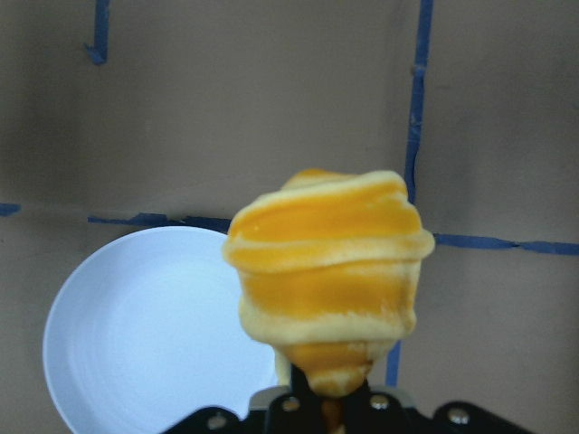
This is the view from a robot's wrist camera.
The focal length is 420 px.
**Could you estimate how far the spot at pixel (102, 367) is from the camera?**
~0.334m

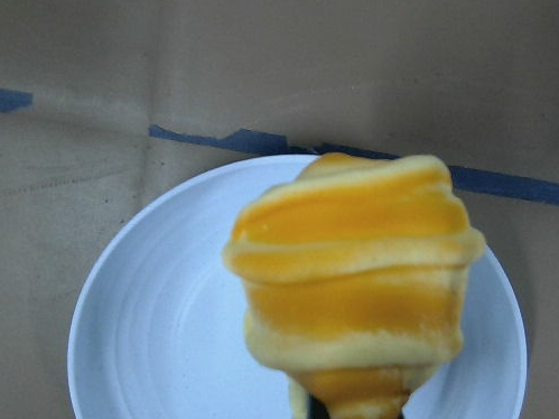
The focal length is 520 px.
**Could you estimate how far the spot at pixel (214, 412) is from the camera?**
~0.259m

